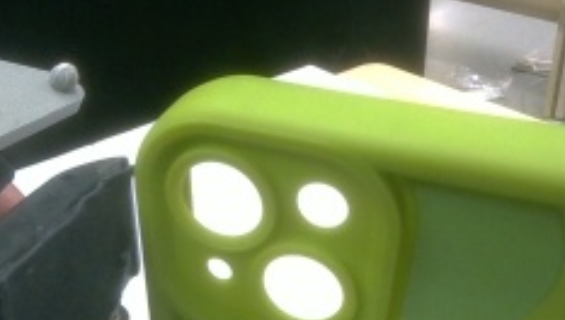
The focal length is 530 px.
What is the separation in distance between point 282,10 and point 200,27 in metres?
0.274

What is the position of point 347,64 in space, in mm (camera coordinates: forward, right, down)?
(1661, 211, -305)

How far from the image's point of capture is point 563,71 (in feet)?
5.329

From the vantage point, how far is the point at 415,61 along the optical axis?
1461 millimetres

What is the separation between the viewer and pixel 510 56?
7.048ft

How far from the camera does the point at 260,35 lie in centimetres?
137.9

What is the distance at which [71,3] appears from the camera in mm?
989

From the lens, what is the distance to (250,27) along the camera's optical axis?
1347 millimetres

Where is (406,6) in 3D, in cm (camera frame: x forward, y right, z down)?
(140.4, 33.9, -42.0)

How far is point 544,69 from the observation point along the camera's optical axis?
202.4cm

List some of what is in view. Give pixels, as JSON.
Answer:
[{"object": "green phone case", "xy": [415, 263]}]

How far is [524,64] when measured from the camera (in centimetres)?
208.6

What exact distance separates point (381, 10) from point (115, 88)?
778mm
